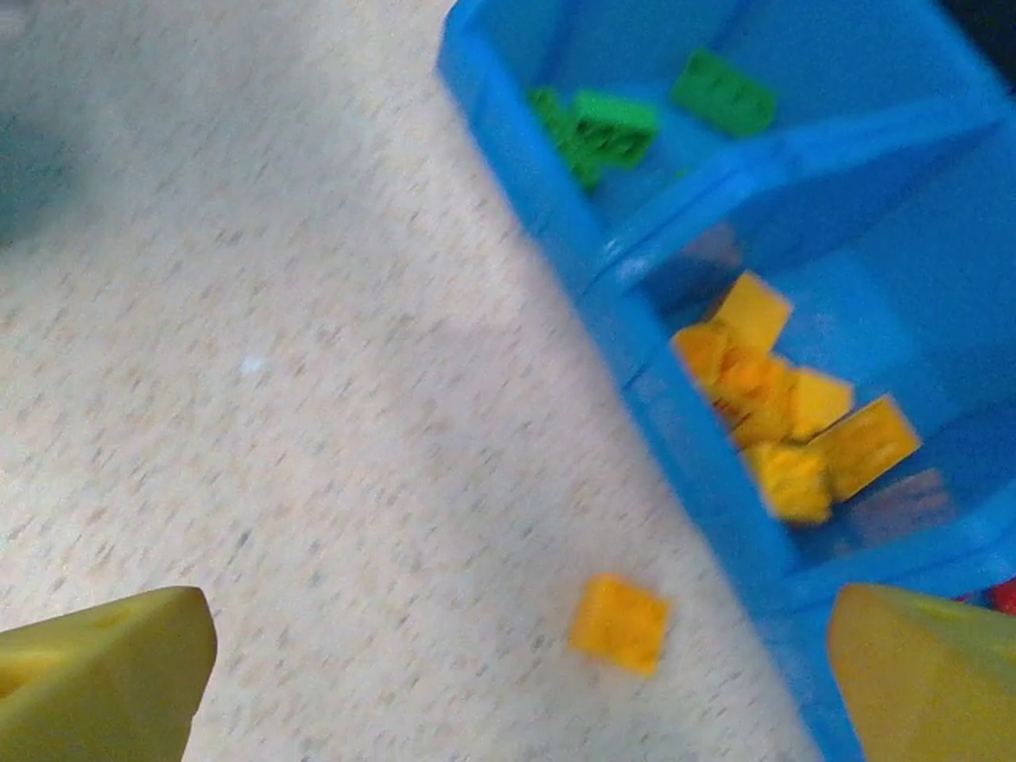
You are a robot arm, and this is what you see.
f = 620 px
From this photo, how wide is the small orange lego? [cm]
3.7cm
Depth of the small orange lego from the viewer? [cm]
24.6cm
